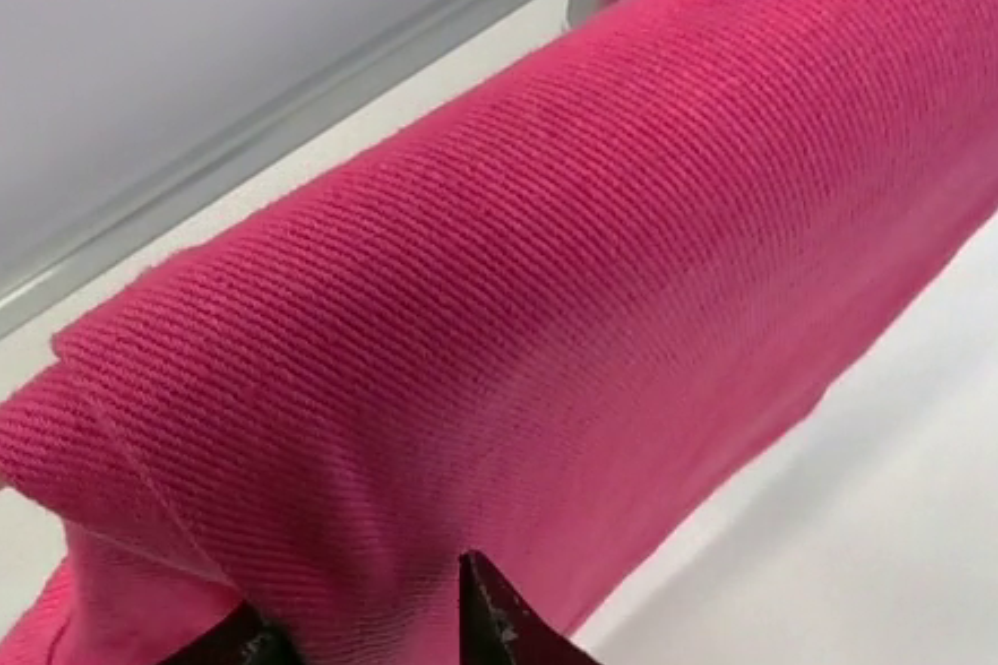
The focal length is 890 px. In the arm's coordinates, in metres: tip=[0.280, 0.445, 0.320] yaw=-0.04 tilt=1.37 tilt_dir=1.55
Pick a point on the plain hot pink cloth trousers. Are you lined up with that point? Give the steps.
Plain hot pink cloth trousers: at (512, 335)
Going straight down, the gripper lands at: (382, 564)
Error right in the image ≈ 0.021 m
Error up in the image ≈ 0.017 m
Image right, in the arm's axes = (cos(yaw), sin(yaw)) = (cos(-0.04), sin(-0.04)) = (0.999, -0.040)
Image up, in the arm's axes = (-sin(yaw), cos(yaw)) = (0.040, 0.999)
Move = error right · image right + error up · image up = 0.021 · (0.999, -0.040) + 0.017 · (0.040, 0.999) = (0.022, 0.016) m
Target = tip + move = (0.280, 0.445) + (0.022, 0.016) = (0.302, 0.461) m
Length of the move = √(0.022² + 0.016²) = 0.027 m
Lined up (within 0.02 m)? 0.027 ≥ 0.02, so no
